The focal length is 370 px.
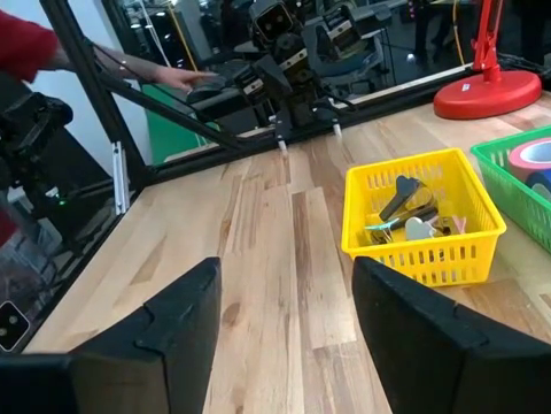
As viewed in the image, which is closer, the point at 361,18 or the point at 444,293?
the point at 444,293

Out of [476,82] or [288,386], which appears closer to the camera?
[288,386]

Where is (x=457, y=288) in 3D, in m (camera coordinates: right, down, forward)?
(0.143, 0.064, 0.300)

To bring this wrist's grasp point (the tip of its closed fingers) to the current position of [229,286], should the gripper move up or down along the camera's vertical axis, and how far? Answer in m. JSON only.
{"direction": "down", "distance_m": 0.065}

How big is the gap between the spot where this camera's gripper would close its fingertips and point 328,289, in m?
0.243

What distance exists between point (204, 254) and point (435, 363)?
16.30 inches

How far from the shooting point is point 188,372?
0.071 metres

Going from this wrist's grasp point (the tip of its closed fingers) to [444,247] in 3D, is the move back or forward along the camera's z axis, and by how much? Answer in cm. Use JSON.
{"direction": "forward", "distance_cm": 16.6}

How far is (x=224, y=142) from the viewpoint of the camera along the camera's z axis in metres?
0.776

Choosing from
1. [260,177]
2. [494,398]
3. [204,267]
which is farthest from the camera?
[260,177]

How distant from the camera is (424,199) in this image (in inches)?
15.50

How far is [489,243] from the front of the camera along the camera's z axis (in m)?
0.267

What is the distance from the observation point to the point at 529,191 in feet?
0.930

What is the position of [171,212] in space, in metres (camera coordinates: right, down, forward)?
(-0.176, 0.009, 0.623)

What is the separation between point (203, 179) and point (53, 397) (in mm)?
694

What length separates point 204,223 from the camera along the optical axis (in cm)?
54.5

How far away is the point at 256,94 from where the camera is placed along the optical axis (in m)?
0.559

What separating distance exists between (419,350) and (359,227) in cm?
29.8

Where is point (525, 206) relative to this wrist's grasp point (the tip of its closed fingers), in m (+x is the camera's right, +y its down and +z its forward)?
(0.188, -0.019, 0.188)

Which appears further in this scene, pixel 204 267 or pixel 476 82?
pixel 476 82

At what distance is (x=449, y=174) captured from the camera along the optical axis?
0.385 m

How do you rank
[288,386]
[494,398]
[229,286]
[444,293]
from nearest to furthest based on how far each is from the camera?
[494,398] → [288,386] → [444,293] → [229,286]

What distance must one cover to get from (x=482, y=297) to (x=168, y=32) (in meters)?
4.230

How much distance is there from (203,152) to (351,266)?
53.0 cm

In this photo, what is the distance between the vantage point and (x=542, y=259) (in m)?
0.300

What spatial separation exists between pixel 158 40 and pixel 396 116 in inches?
151.42

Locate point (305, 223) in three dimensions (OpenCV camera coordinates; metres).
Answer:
(0.036, 0.020, 0.457)
